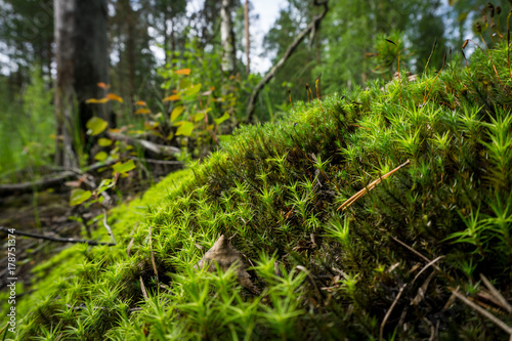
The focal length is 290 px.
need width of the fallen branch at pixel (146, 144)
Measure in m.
0.030 m
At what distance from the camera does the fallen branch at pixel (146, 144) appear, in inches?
46.7 in
